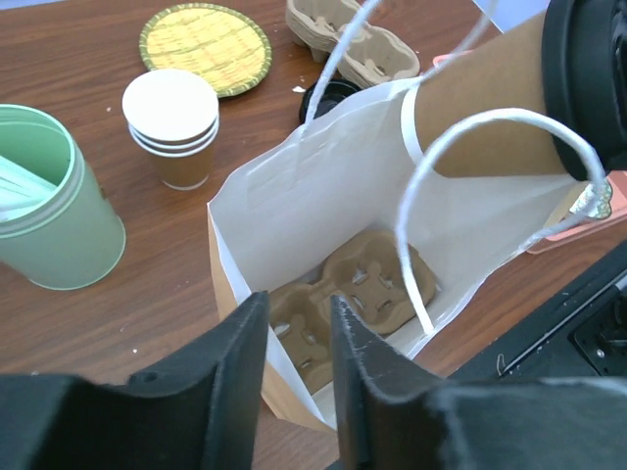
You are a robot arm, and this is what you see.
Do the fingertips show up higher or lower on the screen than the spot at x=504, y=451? higher
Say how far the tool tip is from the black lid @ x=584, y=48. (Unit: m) approximately 0.150 m
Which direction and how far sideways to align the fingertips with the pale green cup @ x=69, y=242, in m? left by 0.203 m
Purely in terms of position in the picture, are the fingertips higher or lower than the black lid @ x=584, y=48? lower
